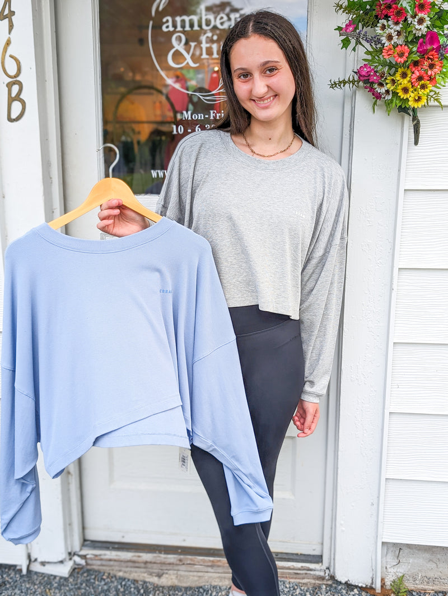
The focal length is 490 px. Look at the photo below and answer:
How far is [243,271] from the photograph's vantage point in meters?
1.18

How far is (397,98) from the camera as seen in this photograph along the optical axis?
51.8 inches

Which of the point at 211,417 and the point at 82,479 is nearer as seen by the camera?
the point at 211,417

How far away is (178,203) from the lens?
127 centimetres

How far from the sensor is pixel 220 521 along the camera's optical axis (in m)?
1.20

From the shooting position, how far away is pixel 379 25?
1.25 m

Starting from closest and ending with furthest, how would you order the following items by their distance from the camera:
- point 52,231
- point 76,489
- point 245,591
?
point 52,231
point 245,591
point 76,489

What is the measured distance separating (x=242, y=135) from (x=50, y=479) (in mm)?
1291

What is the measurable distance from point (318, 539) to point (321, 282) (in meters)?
1.09

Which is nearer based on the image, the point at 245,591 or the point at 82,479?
the point at 245,591

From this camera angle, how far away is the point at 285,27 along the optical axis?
3.71 ft

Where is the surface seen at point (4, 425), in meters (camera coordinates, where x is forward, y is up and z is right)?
(1.11, -0.29, -0.50)

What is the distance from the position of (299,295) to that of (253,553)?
0.64 metres

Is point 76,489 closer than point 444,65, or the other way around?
point 444,65

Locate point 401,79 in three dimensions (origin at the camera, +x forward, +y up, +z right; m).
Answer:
(1.27, 0.57, 0.47)

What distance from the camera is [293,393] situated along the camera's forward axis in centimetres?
125

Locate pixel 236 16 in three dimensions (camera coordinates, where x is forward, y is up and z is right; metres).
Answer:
(1.50, 0.86, 0.04)

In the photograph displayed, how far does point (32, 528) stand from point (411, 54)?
59.4 inches

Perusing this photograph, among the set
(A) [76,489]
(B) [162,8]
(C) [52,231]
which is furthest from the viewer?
(A) [76,489]

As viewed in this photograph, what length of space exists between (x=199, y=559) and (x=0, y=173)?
5.02 feet

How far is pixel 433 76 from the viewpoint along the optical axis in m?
1.25

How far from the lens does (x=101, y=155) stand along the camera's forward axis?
63.5 inches

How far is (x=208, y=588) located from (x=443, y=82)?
1778 mm
